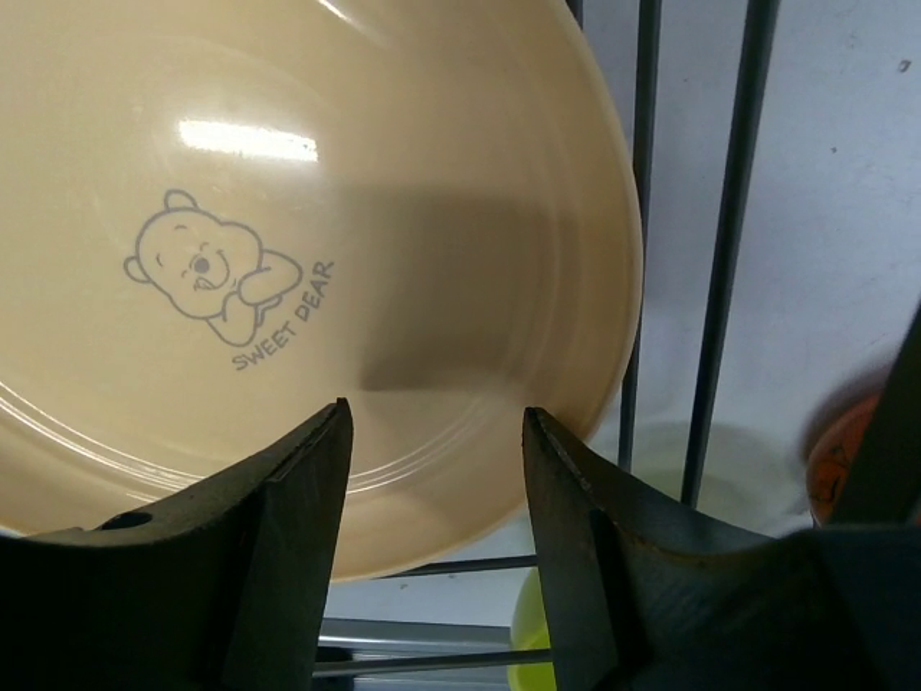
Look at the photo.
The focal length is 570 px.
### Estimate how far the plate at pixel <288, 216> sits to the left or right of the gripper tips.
Best guess: 4 centimeters to the left.

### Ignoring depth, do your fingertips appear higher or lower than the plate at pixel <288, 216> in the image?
The fingertips are lower in the image.

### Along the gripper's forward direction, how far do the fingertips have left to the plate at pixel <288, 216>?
I'd say 4 centimeters.

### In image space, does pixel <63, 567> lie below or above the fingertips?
In the picture, pixel <63, 567> is below the fingertips.

